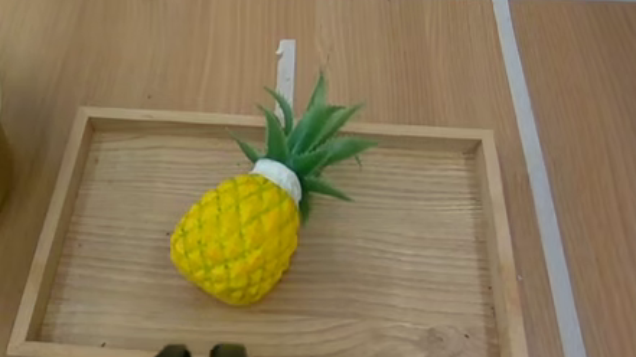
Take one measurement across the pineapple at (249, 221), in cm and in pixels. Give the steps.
Physical size ≈ 11.7 cm
Edges: (200, 287), (335, 107)
Size in the image = √((335 − 200)² + (287 − 107)²) = 225 px
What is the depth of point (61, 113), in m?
0.383
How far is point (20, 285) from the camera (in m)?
0.323
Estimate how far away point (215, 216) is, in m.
0.270
